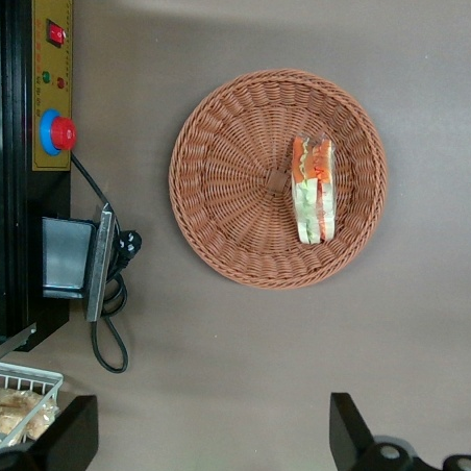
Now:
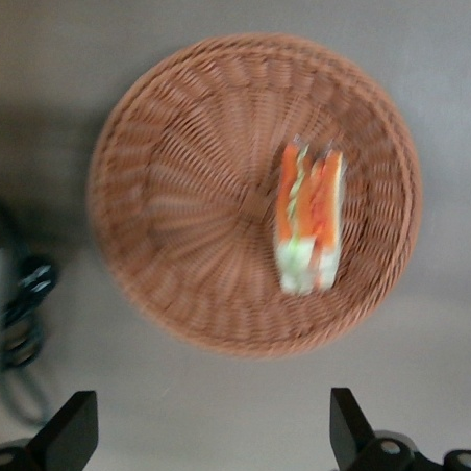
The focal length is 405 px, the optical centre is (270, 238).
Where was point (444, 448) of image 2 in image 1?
[436, 376]
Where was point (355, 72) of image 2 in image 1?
[334, 87]
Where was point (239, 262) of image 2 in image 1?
[267, 224]
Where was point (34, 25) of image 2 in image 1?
[133, 77]
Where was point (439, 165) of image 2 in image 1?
[399, 149]
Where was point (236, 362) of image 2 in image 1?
[267, 307]
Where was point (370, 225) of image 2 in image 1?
[356, 192]
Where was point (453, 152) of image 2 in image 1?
[407, 140]
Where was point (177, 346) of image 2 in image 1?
[224, 297]
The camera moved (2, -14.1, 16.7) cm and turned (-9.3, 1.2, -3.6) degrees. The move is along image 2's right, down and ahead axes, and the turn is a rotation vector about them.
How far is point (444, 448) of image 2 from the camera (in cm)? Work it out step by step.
In image 1: (436, 376)
Lens distortion: small
Corrected for the turn = (436, 376) rotated by (9.3, -1.2, 3.6) degrees = (413, 314)
Parallax in y = 314 − 448 = -134 px
Pixels from centre = 314 − 238 = 76 px
Depth = (focal length × move down − pixels from centre × move ahead) ÷ parallax = (405 × (-14.1) − 76 × 16.7) ÷ (-134) = (-5710.5 − 1269.2) ÷ (-134) = -6979.7 ÷ (-134) = 52.1 cm
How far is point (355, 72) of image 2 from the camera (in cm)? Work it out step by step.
In image 1: (334, 87)
Lens distortion: small
Corrected for the turn = (334, 87) rotated by (9.3, -1.2, 3.6) degrees = (342, 12)
Parallax in y = 12 − 72 = -60 px
Pixels from centre = 12 − 238 = -226 px
Depth = (focal length × move down − pixels from centre × move ahead) ÷ parallax = (405 × (-14.1) − (-226) × 16.7) ÷ (-60) = (-5710.5 − (-3774.2)) ÷ (-60) = -1936.3 ÷ (-60) = 32.3 cm
